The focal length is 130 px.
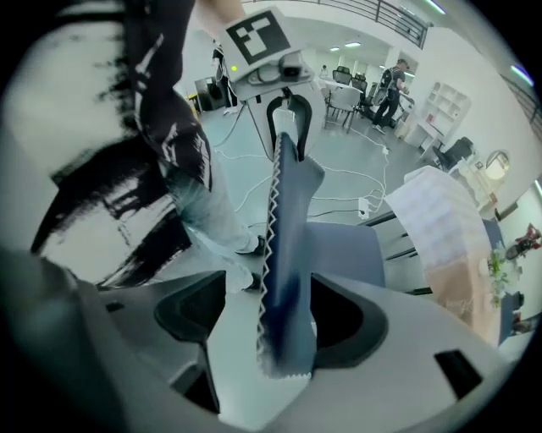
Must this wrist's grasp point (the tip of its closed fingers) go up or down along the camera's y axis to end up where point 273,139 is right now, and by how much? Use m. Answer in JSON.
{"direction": "up", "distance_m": 0.157}

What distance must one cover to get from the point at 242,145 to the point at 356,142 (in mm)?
1989

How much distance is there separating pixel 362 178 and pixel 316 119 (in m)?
1.735

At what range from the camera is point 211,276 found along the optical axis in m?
0.070

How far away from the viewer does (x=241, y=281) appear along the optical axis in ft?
2.162

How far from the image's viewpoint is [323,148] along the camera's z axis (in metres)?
1.727

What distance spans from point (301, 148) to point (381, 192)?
1759mm

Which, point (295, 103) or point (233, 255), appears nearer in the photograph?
point (295, 103)

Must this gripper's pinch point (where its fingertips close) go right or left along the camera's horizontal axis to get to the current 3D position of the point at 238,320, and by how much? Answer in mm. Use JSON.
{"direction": "left", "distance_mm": 202}

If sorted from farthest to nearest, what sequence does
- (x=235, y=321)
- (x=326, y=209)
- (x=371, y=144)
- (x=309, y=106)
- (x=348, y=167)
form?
1. (x=371, y=144)
2. (x=348, y=167)
3. (x=326, y=209)
4. (x=235, y=321)
5. (x=309, y=106)

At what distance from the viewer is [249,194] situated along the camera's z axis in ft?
3.953

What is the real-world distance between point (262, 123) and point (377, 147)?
2.905 m

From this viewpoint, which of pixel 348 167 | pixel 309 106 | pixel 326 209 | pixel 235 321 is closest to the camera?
pixel 309 106

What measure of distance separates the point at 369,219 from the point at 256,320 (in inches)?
52.79

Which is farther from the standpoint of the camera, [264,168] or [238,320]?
[264,168]

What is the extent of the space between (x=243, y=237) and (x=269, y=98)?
2.061 feet

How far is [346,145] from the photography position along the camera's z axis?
1813 mm

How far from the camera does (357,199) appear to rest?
123.8 centimetres

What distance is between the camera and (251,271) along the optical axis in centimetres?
86.4

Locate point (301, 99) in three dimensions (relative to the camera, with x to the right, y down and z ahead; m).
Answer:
(0.043, -0.154, 0.136)

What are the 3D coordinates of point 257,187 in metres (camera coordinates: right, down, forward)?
(-0.120, -0.257, 1.247)

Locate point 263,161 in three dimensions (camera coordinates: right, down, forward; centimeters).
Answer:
(-7.3, -60.7, 144.5)

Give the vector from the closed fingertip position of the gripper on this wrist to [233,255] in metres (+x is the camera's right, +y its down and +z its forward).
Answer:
(-0.270, 0.272, 0.812)

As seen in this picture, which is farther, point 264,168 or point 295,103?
point 264,168

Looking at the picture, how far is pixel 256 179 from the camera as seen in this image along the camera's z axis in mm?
1301

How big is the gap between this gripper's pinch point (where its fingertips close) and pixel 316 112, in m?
0.205

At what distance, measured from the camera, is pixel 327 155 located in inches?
64.39
